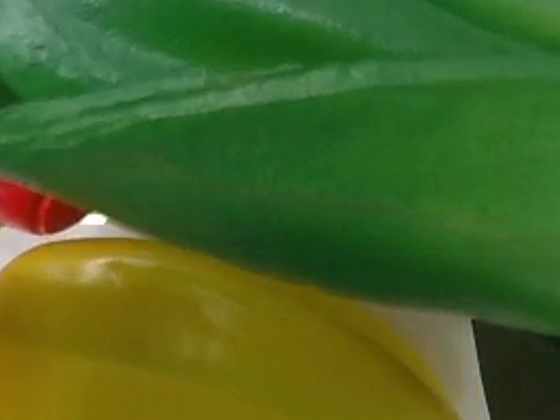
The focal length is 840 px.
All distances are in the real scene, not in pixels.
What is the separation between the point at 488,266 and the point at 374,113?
2.3 centimetres

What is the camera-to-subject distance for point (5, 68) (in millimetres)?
97

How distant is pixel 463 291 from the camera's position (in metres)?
0.102

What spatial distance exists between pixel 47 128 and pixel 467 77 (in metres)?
0.048

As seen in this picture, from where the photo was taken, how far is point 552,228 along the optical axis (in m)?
0.096

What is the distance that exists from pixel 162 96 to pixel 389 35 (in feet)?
0.087

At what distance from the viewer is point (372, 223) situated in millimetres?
97

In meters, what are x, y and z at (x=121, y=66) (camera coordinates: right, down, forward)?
(-0.018, -0.017, 0.096)

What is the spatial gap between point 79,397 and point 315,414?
0.042 m

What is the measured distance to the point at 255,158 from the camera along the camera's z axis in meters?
0.095

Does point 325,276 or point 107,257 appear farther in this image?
point 107,257

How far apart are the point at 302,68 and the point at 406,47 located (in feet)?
0.038

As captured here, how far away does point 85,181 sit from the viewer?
0.323ft

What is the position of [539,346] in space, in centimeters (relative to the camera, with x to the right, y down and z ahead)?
(3.5, 1.8, 11.4)

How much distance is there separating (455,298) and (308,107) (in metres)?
0.031

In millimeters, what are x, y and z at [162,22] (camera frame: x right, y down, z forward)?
(-14, -22, 95)

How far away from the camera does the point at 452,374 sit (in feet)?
0.554

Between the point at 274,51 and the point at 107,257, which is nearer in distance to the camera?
the point at 274,51

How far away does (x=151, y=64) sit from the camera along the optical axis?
0.096 meters

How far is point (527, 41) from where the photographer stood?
93 mm

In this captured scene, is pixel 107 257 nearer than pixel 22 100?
No
